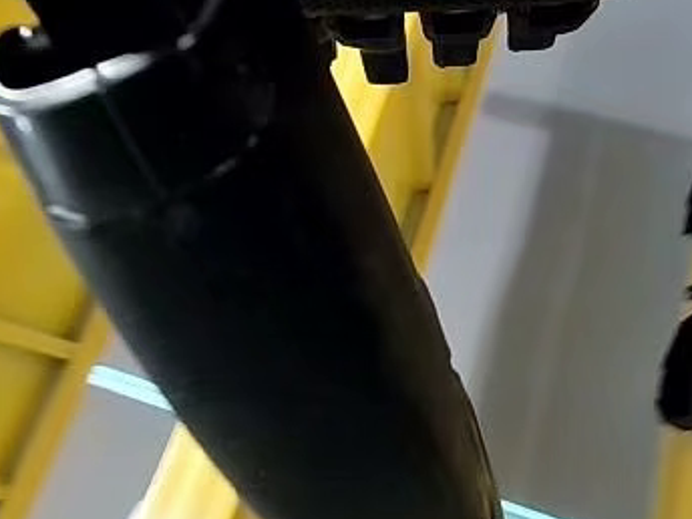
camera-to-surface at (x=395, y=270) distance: 71 mm
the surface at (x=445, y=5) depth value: 69 mm
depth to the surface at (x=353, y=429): 75 mm
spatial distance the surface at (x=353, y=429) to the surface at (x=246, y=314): 22 mm
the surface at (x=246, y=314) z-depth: 64 mm
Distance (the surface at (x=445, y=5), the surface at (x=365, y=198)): 25 mm
